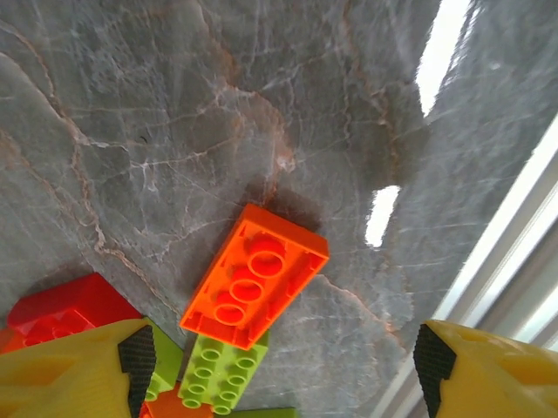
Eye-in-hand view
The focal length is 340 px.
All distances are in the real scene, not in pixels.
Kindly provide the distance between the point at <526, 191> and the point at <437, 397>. Estimated: 7.3 cm.
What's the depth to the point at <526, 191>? I'd say 11.1 cm.
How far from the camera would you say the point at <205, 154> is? About 10.9 cm.
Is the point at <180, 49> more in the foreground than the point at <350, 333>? Yep
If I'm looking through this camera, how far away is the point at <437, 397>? Depth: 8.1 cm.
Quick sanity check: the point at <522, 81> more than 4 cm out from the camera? Yep
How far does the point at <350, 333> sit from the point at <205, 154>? Estimated: 10.6 cm.
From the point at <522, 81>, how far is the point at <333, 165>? Looks like 5.6 cm.
